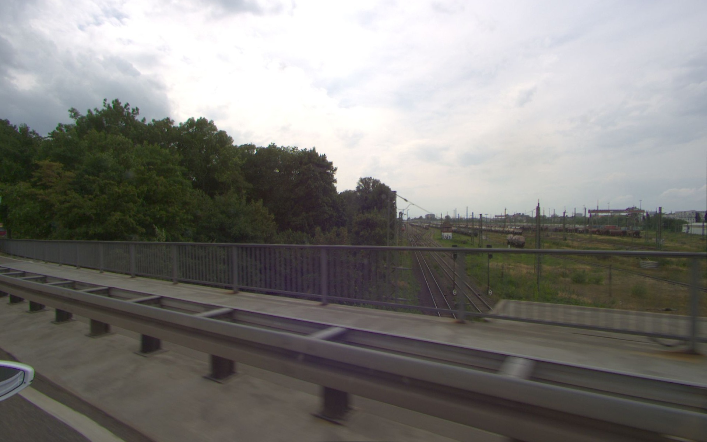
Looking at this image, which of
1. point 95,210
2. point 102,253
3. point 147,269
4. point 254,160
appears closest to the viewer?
point 147,269

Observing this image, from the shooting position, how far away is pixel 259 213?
41.1 m

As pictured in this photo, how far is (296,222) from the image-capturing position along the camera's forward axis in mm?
53952

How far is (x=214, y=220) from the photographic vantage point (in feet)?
111

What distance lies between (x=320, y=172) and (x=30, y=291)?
53957 mm

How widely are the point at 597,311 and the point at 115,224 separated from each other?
40.6 meters

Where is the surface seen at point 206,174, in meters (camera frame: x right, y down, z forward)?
(-22.33, -7.70, 54.79)

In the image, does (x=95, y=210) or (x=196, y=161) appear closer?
(x=95, y=210)

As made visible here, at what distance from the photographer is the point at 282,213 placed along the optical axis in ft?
183

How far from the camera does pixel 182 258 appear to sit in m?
8.72

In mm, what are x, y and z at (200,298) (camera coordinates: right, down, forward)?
(-2967, 1312, 6985)

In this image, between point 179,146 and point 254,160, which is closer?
point 179,146

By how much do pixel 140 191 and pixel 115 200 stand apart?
216 centimetres

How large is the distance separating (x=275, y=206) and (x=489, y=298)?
115 ft

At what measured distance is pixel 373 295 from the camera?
3411 cm

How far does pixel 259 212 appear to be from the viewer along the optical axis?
4122 centimetres

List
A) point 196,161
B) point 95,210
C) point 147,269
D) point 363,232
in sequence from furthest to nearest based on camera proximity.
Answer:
point 196,161 → point 363,232 → point 95,210 → point 147,269

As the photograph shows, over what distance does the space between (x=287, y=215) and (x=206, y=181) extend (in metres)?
12.9

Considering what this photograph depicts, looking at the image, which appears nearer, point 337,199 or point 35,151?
point 35,151

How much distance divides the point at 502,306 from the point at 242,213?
30.6m

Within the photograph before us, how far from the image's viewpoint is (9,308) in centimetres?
658

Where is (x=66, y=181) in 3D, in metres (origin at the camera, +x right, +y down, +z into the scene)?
(-20.33, -3.19, 25.60)

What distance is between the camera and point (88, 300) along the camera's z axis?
14.0ft
